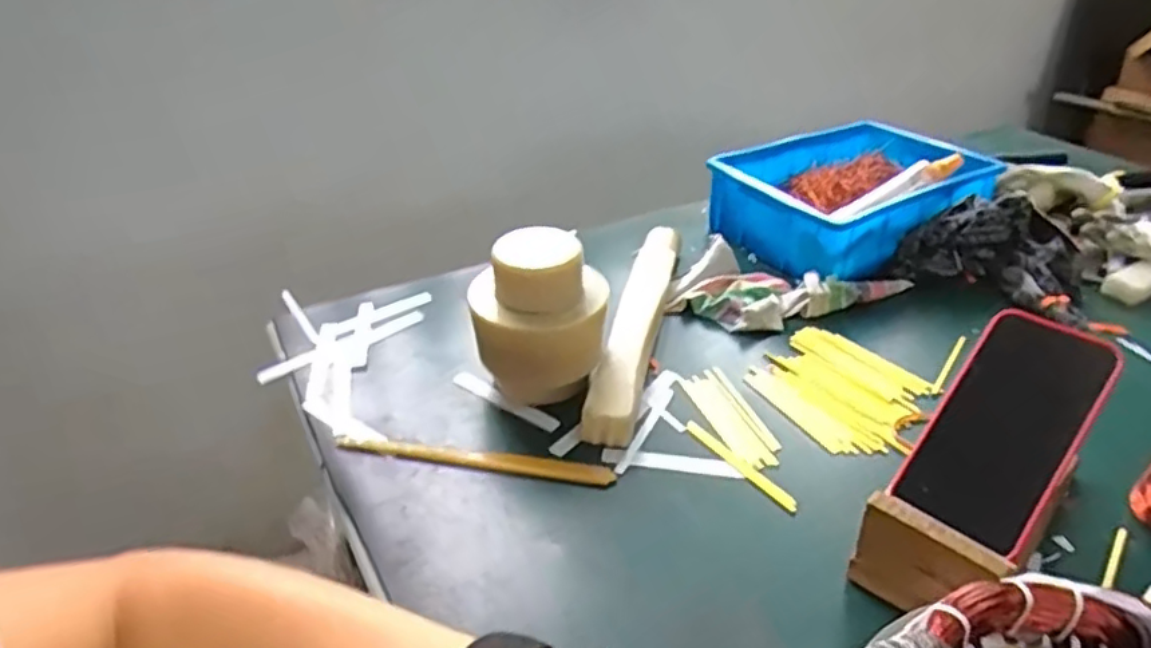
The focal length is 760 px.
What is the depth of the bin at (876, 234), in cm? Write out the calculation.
Edges: (710, 233), (1005, 164)
Real span ≈ 35.5 cm
Span in the image = √((1005 − 710)² + (233 − 164)²) = 303 px
Distance from the camera = focal length × real span / span in the image = 760 × 35.5 / 303 = 89.0 cm
